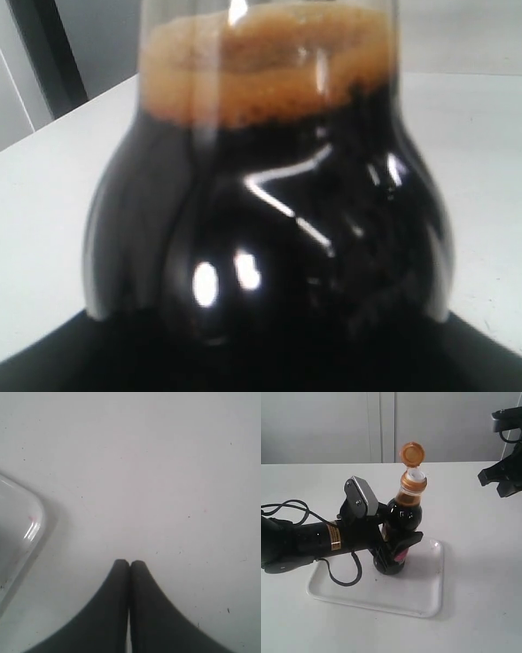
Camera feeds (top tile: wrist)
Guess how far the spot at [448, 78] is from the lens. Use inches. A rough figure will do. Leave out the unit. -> 21
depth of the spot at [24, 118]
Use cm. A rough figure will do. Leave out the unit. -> 91
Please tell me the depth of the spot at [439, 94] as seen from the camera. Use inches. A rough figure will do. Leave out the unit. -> 20
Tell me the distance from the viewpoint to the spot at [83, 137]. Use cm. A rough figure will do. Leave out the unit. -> 50
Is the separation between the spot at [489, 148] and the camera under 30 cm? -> No.
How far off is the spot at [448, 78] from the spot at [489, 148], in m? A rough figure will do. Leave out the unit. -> 0.18
